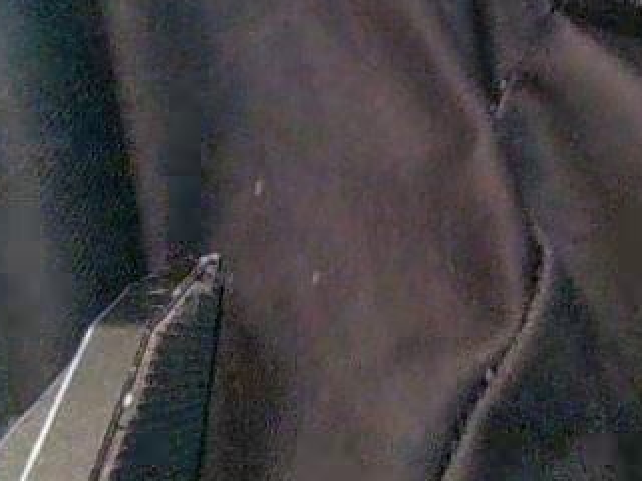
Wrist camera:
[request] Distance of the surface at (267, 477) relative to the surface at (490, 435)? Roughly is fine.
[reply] roughly 26mm
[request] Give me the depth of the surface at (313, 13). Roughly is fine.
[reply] roughly 117mm
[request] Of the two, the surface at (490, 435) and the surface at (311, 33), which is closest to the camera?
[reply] the surface at (490, 435)
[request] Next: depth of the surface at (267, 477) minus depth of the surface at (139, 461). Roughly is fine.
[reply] roughly 21mm
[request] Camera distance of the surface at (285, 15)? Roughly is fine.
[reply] roughly 117mm
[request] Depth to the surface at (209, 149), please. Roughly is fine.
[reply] roughly 112mm
